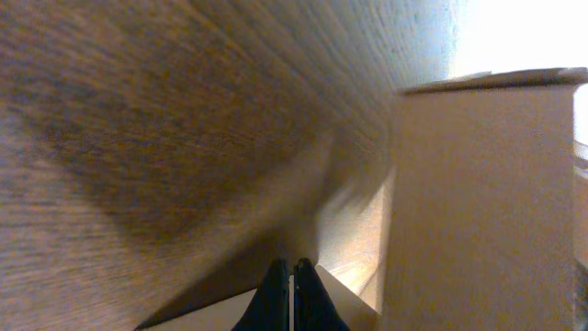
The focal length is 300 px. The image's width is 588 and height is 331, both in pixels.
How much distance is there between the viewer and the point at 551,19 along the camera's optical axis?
1.183 feet

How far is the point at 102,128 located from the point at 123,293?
6.2 centimetres

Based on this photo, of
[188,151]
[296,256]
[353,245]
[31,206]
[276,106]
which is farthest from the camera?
[353,245]

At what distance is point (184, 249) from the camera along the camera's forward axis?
11.1cm

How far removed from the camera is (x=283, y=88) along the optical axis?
10.8 centimetres

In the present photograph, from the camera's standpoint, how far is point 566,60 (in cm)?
40.6

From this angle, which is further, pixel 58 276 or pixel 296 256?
pixel 296 256

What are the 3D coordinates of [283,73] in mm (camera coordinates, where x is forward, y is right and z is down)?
(103, -4, -32)

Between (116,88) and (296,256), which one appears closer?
(116,88)

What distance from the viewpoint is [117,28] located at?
2.29 inches

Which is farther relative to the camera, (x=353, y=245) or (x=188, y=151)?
(x=353, y=245)

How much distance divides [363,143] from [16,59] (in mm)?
180

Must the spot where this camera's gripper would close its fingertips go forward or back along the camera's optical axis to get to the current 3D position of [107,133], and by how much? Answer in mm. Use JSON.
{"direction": "back", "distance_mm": 28}

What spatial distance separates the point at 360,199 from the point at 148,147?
0.227 metres

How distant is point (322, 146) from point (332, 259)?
0.197 metres

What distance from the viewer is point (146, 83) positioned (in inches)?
2.68

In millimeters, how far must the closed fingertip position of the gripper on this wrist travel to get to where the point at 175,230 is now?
42

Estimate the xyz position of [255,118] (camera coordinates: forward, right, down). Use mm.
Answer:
(104, -14, -17)

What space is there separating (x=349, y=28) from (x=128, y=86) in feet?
0.290

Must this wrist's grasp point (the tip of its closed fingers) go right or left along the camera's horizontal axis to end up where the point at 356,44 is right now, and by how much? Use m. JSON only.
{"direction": "right", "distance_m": 0.028}

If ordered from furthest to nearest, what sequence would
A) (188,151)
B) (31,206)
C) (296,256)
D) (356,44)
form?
(296,256), (356,44), (188,151), (31,206)

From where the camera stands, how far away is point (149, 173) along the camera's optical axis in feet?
0.266

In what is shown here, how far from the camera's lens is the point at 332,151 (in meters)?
0.169

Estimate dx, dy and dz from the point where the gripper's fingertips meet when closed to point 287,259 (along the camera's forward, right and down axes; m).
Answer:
(0.110, -0.004, 0.031)

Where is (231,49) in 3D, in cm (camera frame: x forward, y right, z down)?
(8.1, -1.7, -3.2)

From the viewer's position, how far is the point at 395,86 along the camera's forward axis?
0.195 meters
